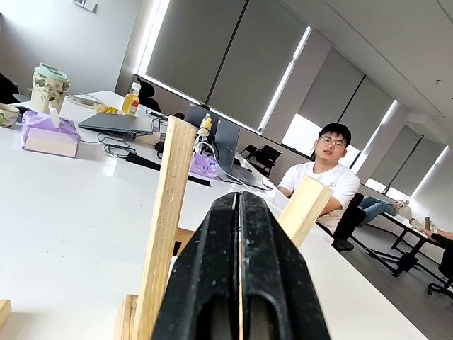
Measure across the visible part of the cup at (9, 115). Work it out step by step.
Actual span ≈ 5.2 cm
Endpoints: (9, 105), (9, 127)
Span in pixels = 127 - 105 = 22 px
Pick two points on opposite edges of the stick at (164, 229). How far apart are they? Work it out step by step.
Actual span ≈ 1.9 cm
Endpoints: (151, 227), (175, 232)
Span in pixels = √((175 - 151)² + (232 - 227)²) = 25 px
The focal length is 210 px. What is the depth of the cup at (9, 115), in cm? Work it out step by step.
Depth = focal length × actual span / span in pixels = 210 × 5.2 / 22 = 49.6 cm
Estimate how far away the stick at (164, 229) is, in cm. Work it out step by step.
Depth = focal length × actual span / span in pixels = 210 × 1.9 / 25 = 16.0 cm
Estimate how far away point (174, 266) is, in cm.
6.2
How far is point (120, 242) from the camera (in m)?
0.344
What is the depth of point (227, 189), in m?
0.842
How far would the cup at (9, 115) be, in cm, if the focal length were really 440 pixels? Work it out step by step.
Depth = focal length × actual span / span in pixels = 440 × 5.2 / 22 = 104.0 cm
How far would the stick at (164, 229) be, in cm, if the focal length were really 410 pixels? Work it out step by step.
Depth = focal length × actual span / span in pixels = 410 × 1.9 / 25 = 31.2 cm
